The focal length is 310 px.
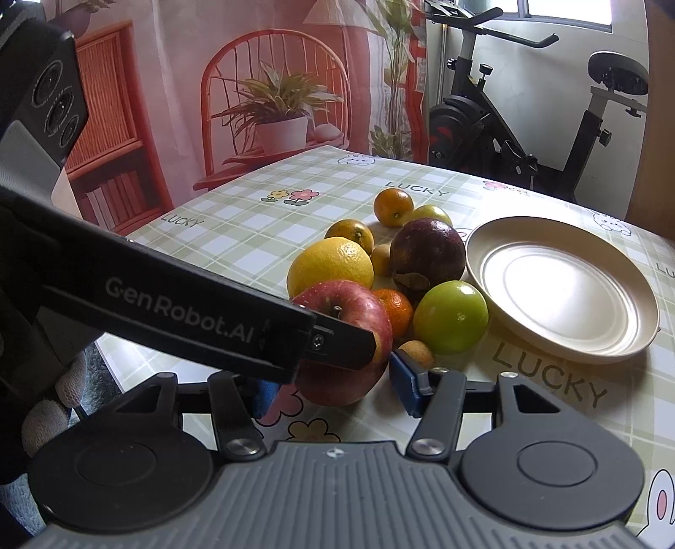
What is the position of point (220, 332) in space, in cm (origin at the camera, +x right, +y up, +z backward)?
(-2.7, -1.3, -7.0)

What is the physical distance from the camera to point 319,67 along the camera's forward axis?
675 mm

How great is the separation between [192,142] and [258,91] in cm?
19.5

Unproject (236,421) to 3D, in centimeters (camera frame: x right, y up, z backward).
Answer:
(-2.3, -3.3, -6.6)

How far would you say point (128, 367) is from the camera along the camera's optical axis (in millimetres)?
197

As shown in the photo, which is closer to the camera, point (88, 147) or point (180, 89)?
point (88, 147)

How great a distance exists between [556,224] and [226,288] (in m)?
0.330

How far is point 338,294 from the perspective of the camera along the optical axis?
0.142 m

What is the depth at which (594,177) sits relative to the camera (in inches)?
33.94

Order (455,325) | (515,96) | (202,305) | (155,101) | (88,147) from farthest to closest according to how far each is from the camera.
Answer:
(515,96), (155,101), (88,147), (455,325), (202,305)

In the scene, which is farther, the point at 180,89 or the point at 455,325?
the point at 180,89

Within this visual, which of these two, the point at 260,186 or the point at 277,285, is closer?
the point at 277,285

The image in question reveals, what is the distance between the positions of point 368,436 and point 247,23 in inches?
31.34

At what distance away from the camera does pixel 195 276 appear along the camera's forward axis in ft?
0.212

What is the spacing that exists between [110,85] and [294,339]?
26.86 inches

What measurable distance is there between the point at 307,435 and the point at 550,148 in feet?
4.555

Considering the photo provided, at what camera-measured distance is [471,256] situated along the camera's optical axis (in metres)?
0.241

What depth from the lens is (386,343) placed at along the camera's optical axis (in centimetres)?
13.5

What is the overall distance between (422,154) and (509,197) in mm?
881

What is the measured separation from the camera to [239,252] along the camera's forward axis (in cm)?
31.5

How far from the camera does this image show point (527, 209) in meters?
0.357

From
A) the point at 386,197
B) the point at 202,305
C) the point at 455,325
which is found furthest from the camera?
the point at 386,197

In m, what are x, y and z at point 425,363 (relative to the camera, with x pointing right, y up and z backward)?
(0.049, -0.046, -0.162)
